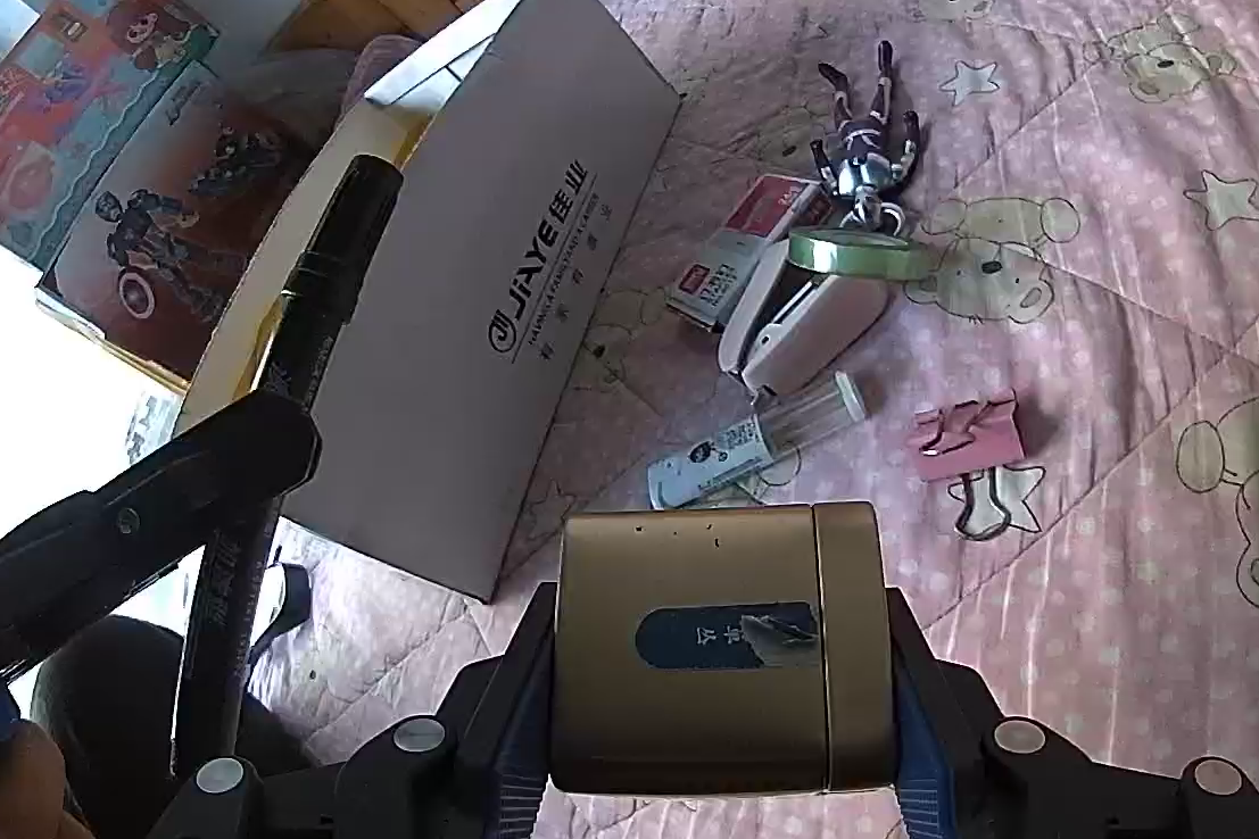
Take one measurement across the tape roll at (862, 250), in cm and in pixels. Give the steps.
Actual size ≈ 4.6 cm
Edge pixels: (789, 246), (929, 262)
Size in pixels = √((929 - 789)² + (262 - 246)²) = 141 px
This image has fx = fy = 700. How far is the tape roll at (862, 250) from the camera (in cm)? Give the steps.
Depth = focal length · actual size / size in pixels = 700 · 4.6 / 141 = 22.8 cm
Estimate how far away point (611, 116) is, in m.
0.338
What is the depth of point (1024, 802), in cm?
6.5
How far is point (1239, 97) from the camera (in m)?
0.184
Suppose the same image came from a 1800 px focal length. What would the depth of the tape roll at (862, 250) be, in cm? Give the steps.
Depth = focal length · actual size / size in pixels = 1800 · 4.6 / 141 = 58.7 cm
